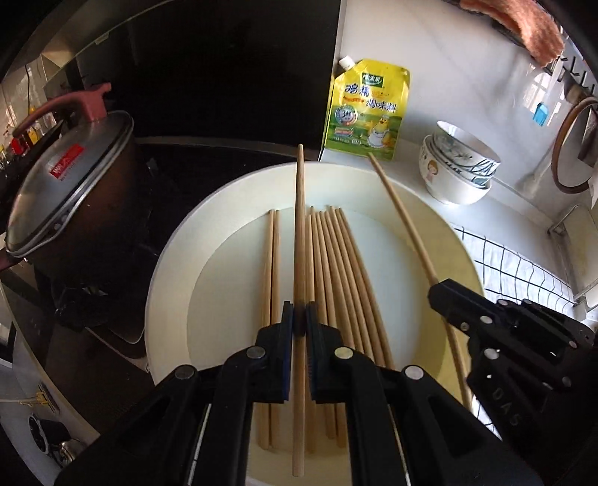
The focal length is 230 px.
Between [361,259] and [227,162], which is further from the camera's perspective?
[227,162]

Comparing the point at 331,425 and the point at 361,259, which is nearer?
the point at 331,425

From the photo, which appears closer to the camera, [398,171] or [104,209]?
[104,209]

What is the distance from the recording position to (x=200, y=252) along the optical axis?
20.6 centimetres

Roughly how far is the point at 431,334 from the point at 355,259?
11.5 centimetres

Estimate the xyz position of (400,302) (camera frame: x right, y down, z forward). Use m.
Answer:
(0.102, 0.052, 0.212)

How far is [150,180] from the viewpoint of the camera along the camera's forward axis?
8.18 inches

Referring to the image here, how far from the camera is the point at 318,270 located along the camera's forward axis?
0.720 feet

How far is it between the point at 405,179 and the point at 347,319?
0.917ft

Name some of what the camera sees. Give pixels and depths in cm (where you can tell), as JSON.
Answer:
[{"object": "lidded dark pot", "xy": [71, 186]}, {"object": "wooden chopstick", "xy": [299, 224], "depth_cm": 15.0}, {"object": "yellow seasoning pouch", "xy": [364, 110], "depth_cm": 31.4}, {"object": "large white bowl", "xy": [176, 262], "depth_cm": 17.4}]

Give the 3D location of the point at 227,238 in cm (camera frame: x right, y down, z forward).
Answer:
(-7.6, -1.3, 23.6)

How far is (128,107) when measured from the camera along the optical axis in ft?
1.03

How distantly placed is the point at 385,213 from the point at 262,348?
21.6cm

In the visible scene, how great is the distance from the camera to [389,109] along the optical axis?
30.4 centimetres

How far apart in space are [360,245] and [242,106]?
0.28m

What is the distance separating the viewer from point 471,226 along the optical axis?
0.31 meters

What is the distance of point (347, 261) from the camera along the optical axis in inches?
8.88

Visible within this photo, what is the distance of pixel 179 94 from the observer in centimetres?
29.0
